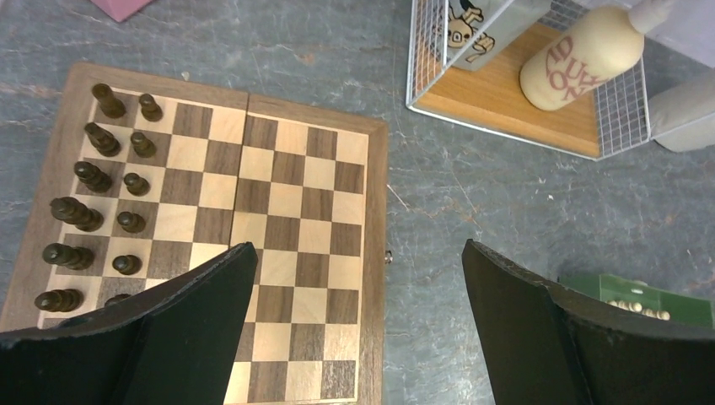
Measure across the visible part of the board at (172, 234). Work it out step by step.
Physical span ≈ 28.8 cm
Edges: (33, 205), (384, 278)
Apparent span = √((384 − 33)² + (278 − 205)²) = 359 px
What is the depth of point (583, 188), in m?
0.501
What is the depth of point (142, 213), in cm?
29.3
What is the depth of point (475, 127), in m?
0.459
